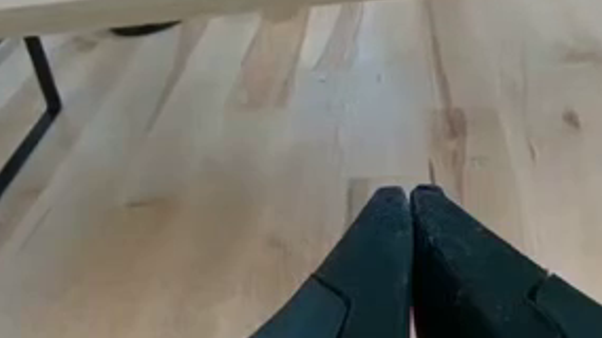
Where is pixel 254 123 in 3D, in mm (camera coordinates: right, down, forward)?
(-28, -29, 437)

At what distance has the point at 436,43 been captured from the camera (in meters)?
0.487

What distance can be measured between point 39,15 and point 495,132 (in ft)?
0.827

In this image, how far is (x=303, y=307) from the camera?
7.0 cm

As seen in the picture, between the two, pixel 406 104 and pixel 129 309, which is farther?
pixel 406 104

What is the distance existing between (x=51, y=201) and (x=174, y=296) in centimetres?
12.0

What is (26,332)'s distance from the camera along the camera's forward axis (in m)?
0.320

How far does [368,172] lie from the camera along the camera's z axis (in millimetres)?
376

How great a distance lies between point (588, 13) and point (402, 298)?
0.480 meters

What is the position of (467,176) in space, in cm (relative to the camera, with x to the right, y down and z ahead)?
(8.8, 0.4, 35.9)

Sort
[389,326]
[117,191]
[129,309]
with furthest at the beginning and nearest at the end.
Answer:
[117,191] > [129,309] > [389,326]

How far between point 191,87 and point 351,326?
17.18 inches

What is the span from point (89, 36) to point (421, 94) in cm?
30.9

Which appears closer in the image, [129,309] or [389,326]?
[389,326]

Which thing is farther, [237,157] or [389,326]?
[237,157]

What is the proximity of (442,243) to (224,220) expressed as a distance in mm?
282

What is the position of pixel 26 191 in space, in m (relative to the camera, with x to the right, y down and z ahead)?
(-0.157, 0.012, 0.413)

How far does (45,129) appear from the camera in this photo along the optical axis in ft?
1.546

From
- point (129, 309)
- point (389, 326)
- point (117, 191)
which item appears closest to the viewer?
point (389, 326)

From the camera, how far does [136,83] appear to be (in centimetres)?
50.8

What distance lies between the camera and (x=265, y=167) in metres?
0.396

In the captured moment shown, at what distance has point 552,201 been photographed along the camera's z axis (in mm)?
332

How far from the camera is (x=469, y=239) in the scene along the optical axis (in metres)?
0.084
